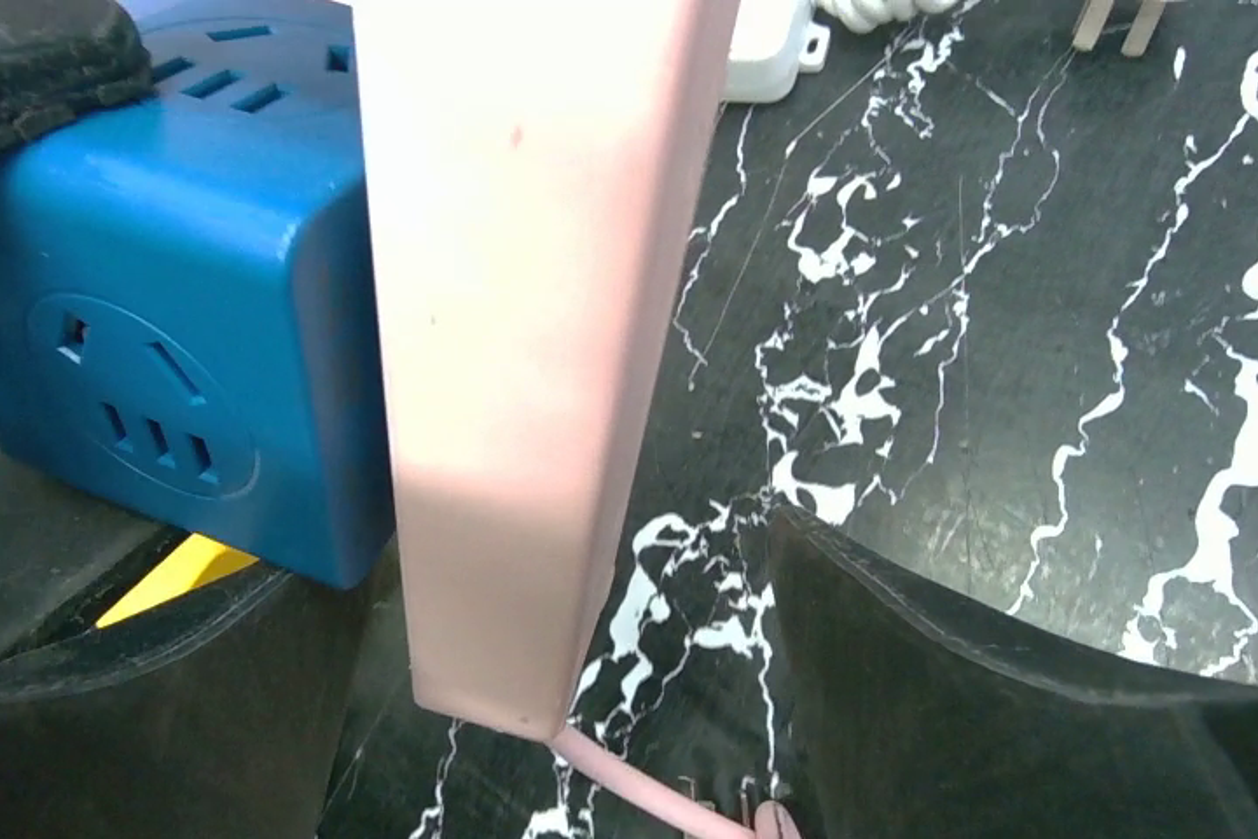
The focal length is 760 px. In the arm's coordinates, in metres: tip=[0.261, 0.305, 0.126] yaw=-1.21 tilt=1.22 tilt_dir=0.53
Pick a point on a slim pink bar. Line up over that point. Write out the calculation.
Slim pink bar: at (540, 104)
Where the gripper would land: (571, 524)
Error right in the image ≈ 0.039 m (measured in the arm's xy plane; from this camera angle, the point appears left of the landing spot)
Error up in the image ≈ 0.014 m
Image right, in the arm's axes = (cos(yaw), sin(yaw)) = (cos(-1.21), sin(-1.21)) = (0.353, -0.936)
Image up, in the arm's axes = (-sin(yaw), cos(yaw)) = (0.936, 0.353)
Move = error right · image right + error up · image up = 0.039 · (0.353, -0.936) + 0.014 · (0.936, 0.353) = (0.027, -0.032) m
New position = tip + move = (0.261, 0.305) + (0.027, -0.032) = (0.288, 0.273) m
Length of the move = √(0.027² + (-0.032)²) = 0.042 m
Lined up before the move (within 0.02 m)? 0.042 ≥ 0.02, so no
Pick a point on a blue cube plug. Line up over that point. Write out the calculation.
Blue cube plug: at (130, 261)
Where the gripper would land: (571, 524)
Error right in the image ≈ -0.006 m
Error up in the image ≈ 0.011 m
Image right, in the arm's axes = (cos(yaw), sin(yaw)) = (cos(-1.21), sin(-1.21)) = (0.353, -0.936)
Image up, in the arm's axes = (-sin(yaw), cos(yaw)) = (0.936, 0.353)
Move = error right · image right + error up · image up = -0.006 · (0.353, -0.936) + 0.011 · (0.936, 0.353) = (0.008, 0.009) m
New position = tip + move = (0.261, 0.305) + (0.008, 0.009) = (0.269, 0.314) m
Length of the move = √(0.008² + 0.009²) = 0.012 m
Lined up before the move (within 0.02 m)? 0.012 < 0.02, so yes
